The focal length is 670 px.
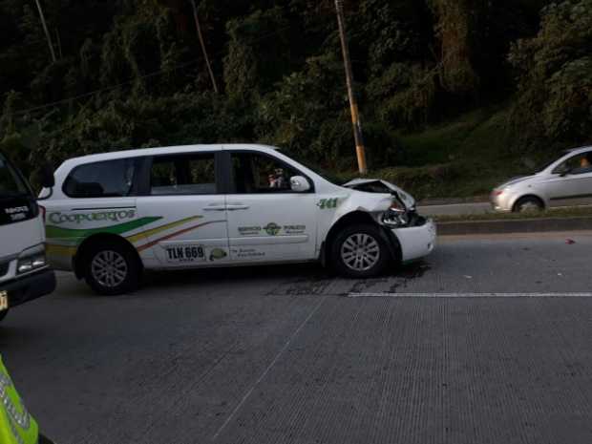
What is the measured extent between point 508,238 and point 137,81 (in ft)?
107

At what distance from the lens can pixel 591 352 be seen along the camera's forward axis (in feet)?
16.6

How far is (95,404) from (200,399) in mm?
742

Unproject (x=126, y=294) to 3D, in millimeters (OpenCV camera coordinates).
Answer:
(-2091, 895, 8305)

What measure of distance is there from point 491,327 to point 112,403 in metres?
3.20

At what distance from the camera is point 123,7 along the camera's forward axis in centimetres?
4519

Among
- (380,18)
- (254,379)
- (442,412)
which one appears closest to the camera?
(442,412)

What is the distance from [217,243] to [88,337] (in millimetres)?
2081

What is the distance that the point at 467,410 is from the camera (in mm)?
4195

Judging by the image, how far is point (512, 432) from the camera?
3.88 m

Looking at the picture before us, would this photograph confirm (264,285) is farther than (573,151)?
No

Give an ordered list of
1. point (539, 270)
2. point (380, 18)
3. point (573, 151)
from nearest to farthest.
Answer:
point (539, 270) < point (573, 151) < point (380, 18)

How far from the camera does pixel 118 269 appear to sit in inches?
326

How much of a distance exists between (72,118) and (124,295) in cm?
3166

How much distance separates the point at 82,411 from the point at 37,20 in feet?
156

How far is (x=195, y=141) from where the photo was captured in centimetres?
3241

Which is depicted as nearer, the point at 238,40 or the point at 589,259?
the point at 589,259

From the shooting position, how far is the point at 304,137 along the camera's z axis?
27.9m

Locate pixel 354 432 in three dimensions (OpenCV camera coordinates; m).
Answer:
(0.35, 1.25, 4.00)

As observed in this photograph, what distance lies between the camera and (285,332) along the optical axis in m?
6.09

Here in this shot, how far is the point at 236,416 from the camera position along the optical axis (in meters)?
4.34

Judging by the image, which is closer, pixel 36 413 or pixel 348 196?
pixel 36 413

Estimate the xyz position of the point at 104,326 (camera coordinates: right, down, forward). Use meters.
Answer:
(-1.95, 1.06, 6.86)
